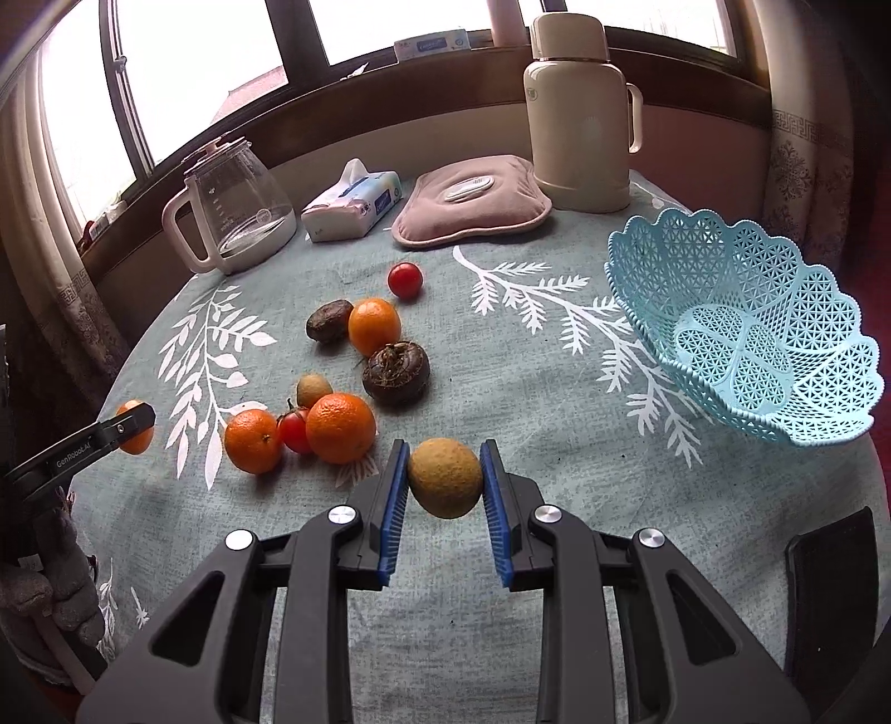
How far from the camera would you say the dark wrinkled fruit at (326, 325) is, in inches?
10 inches

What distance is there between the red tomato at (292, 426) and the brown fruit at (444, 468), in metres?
0.12 metres

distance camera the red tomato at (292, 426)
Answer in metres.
0.18 metres

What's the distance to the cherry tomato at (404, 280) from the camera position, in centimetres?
27 centimetres

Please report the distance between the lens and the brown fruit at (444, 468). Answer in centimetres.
10 centimetres

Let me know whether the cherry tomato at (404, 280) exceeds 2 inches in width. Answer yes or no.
no

